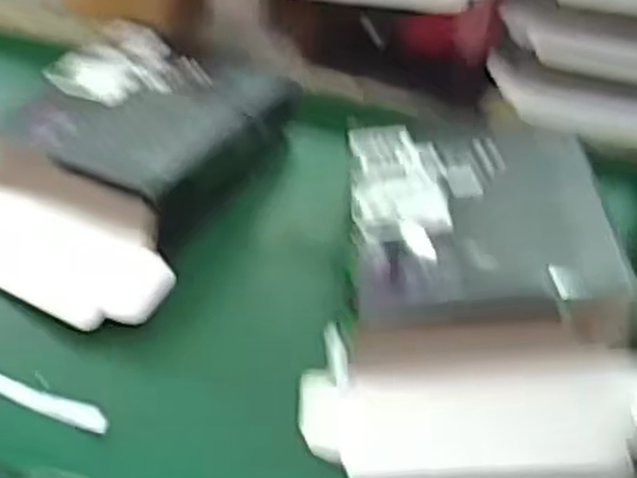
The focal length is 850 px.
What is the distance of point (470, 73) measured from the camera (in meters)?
0.77

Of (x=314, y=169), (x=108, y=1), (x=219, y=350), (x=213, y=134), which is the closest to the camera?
(x=219, y=350)

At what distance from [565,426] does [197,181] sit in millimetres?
279

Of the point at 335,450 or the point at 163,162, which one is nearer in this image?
the point at 335,450

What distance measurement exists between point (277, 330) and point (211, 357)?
46 mm

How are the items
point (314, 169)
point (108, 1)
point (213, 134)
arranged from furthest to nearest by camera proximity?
point (108, 1) > point (314, 169) > point (213, 134)

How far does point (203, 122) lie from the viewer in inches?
24.05

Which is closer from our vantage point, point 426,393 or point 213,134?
point 426,393

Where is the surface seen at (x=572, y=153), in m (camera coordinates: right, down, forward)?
(0.166, -0.056, 0.570)

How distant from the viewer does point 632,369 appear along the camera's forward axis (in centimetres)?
49.4

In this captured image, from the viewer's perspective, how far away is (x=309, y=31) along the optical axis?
2.845 feet

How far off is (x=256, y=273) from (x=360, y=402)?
0.402 ft

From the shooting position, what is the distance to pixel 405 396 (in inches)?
20.28

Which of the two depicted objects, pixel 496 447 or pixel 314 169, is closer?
pixel 496 447

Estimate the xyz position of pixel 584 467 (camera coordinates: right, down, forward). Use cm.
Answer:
(14.7, 12.7, 47.7)

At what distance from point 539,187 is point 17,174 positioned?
371 millimetres

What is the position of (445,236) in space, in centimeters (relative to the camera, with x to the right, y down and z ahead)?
(8.0, -0.2, 54.2)

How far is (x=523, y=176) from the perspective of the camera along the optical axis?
568 mm

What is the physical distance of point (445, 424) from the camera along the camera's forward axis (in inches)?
19.80

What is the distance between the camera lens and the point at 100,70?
25.54 inches

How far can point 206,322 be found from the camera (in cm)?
55.5

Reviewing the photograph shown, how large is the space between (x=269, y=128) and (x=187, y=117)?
0.06 m

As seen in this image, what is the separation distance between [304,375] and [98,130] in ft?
0.74
